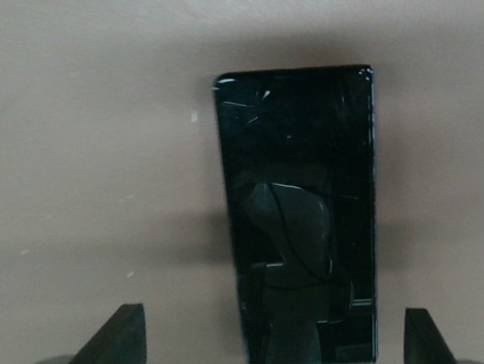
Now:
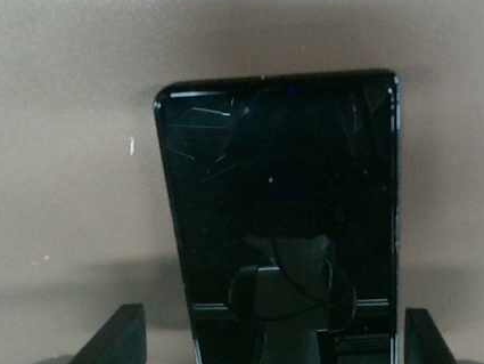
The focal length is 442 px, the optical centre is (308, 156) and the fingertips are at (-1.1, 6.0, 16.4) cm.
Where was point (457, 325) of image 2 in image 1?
[422, 269]
